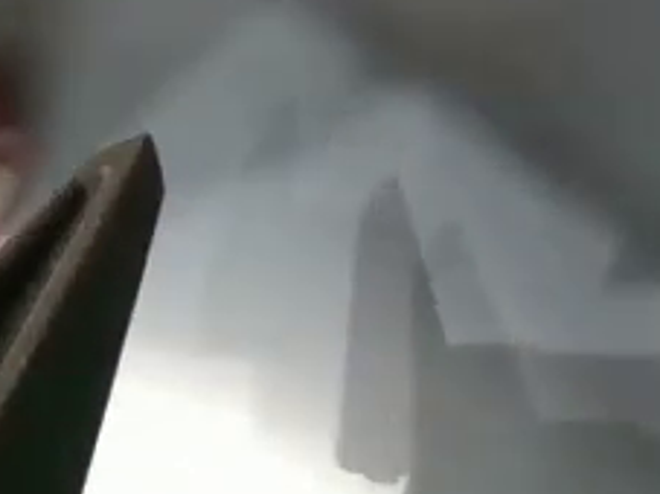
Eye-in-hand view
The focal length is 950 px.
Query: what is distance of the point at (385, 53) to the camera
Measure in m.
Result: 0.243m
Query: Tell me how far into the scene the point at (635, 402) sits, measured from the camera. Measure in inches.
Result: 8.3in
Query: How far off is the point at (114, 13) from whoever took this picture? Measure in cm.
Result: 25.7cm
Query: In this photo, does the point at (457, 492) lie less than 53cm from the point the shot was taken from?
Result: yes
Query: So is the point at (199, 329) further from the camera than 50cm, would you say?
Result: no
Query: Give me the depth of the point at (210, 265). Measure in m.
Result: 0.236m
